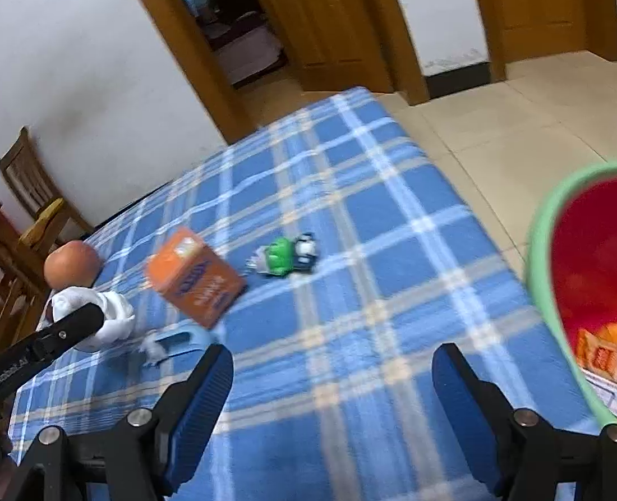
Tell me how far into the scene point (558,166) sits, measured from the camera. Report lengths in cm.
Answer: 89.1cm
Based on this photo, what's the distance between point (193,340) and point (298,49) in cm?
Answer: 217.9cm
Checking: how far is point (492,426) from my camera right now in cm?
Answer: 6.6cm
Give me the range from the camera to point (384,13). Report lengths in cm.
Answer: 117.4cm
